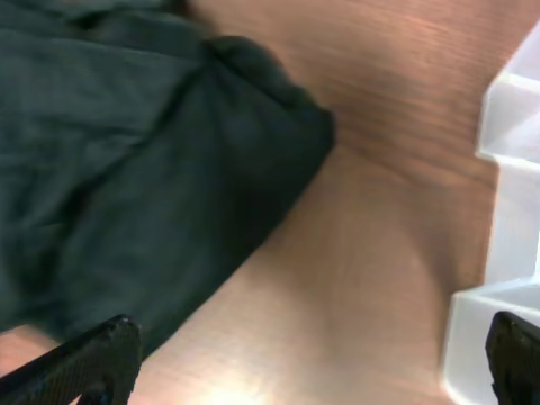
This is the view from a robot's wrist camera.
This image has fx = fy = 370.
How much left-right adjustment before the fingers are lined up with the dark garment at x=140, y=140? Maybe 9.2 centimeters to the left.
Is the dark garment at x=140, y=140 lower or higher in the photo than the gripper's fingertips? In the photo, the dark garment at x=140, y=140 appears higher than the gripper's fingertips.
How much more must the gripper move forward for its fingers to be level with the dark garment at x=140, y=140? Looks like 12.6 centimeters.
